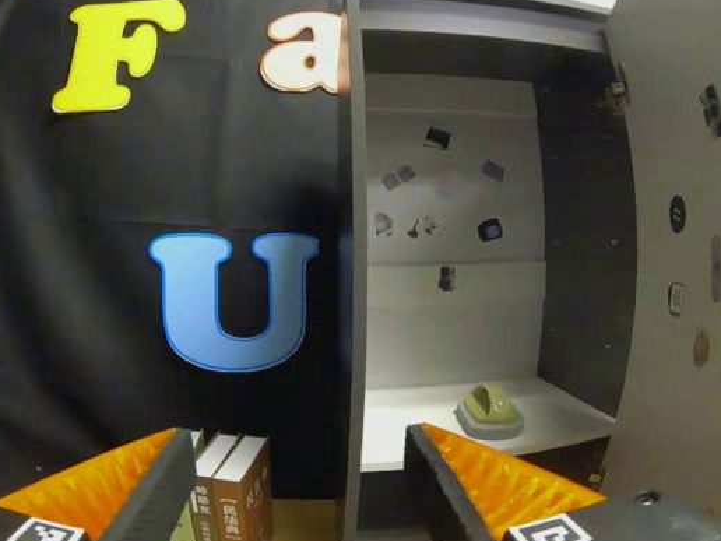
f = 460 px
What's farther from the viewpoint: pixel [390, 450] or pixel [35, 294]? Pixel [35, 294]
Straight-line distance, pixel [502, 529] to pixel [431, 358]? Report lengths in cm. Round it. 70 centimeters
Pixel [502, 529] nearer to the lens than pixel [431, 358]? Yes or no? Yes
